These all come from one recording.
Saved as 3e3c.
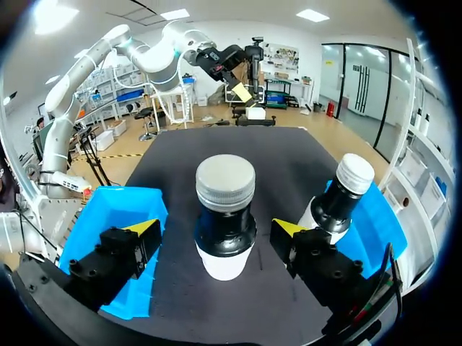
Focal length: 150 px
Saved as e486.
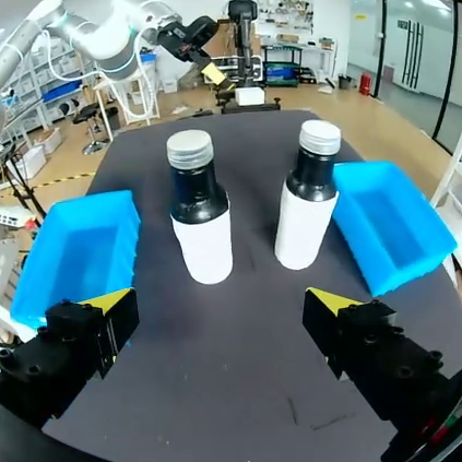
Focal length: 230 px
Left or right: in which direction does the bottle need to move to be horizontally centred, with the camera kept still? left
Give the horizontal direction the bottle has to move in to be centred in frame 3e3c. left
